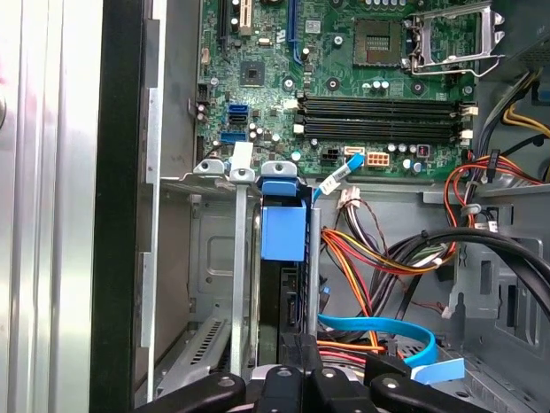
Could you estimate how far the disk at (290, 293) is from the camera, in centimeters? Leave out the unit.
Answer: 17.5
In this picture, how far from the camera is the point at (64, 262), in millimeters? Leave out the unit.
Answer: 332
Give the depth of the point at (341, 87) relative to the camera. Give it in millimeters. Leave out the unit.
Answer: 311
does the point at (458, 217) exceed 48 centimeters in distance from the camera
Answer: No.
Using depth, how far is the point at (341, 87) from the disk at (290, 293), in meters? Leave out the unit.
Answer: 0.208
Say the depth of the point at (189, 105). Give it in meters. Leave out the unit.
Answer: 0.294
